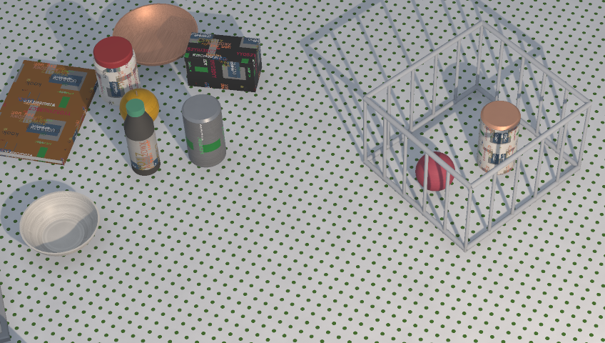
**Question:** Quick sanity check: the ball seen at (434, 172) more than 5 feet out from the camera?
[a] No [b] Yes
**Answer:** [b]

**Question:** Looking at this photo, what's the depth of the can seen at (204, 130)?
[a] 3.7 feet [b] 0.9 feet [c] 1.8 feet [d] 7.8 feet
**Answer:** [d]

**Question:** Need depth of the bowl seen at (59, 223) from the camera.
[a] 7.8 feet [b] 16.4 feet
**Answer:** [a]

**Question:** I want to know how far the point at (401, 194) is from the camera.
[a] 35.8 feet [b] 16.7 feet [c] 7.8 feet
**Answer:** [c]

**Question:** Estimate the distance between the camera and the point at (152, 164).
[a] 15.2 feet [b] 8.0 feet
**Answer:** [b]

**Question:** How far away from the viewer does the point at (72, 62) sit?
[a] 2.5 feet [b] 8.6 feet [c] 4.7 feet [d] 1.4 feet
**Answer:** [b]

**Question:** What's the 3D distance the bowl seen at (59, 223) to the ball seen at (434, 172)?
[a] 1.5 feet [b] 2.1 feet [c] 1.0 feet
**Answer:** [b]

